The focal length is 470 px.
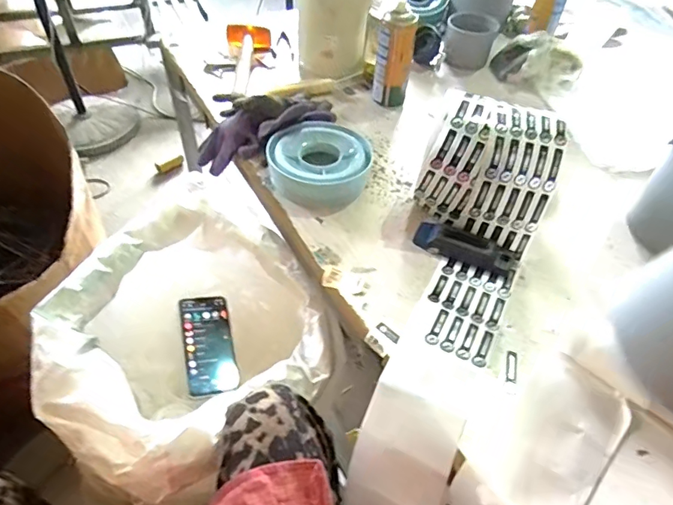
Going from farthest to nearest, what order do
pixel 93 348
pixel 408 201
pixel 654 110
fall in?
pixel 654 110, pixel 408 201, pixel 93 348

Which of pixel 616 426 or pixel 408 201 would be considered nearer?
pixel 616 426

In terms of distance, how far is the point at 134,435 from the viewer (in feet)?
1.741

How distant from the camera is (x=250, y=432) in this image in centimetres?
48.7

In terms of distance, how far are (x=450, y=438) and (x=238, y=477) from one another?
0.709 ft

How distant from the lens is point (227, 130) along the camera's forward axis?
772 millimetres

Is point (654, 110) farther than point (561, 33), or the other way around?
point (561, 33)

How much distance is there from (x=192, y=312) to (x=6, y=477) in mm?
289

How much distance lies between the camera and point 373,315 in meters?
0.562

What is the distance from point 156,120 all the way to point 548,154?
4.980 ft

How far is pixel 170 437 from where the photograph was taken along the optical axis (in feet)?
1.739

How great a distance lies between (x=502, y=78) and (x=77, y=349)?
0.887 metres

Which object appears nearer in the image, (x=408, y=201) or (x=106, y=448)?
(x=106, y=448)

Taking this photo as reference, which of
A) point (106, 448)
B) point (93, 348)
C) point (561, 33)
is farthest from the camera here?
point (561, 33)

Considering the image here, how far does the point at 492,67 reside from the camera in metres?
0.986

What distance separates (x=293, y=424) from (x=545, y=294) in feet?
1.156

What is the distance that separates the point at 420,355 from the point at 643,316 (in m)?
0.218

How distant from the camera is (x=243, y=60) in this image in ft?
2.991

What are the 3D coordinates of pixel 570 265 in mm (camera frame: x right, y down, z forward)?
(314, 18, 628)

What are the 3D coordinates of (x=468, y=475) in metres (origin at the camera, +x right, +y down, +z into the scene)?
(0.127, 0.215, 0.449)

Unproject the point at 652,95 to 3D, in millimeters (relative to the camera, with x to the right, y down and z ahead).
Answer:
(590, -293, 871)

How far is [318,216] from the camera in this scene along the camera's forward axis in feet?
2.207

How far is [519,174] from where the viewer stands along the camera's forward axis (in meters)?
0.582
